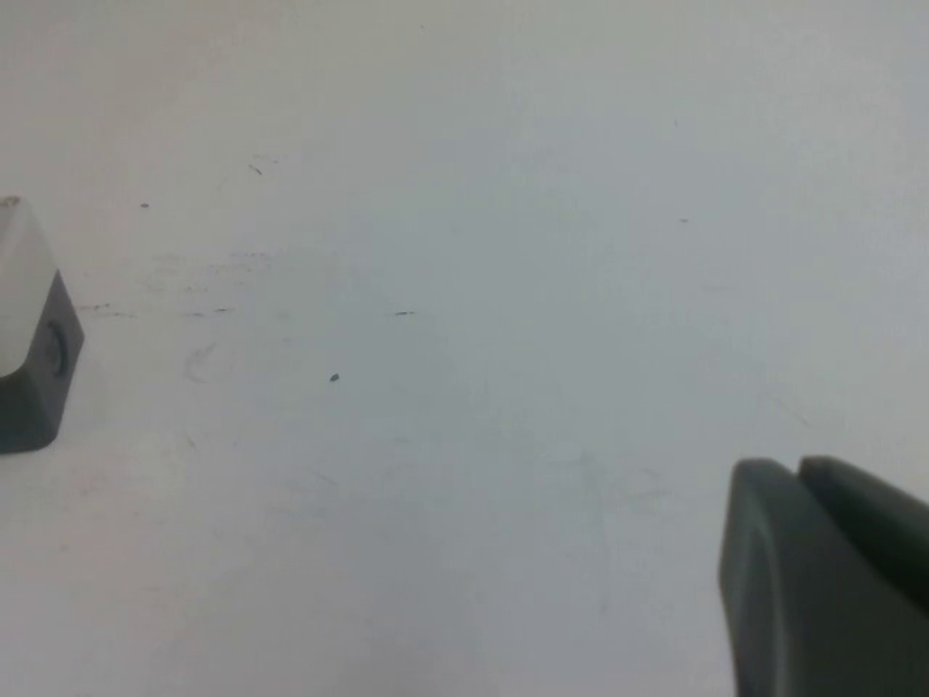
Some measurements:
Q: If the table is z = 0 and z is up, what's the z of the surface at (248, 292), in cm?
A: About 0.0 centimeters.
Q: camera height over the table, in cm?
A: About 22.4 centimeters.
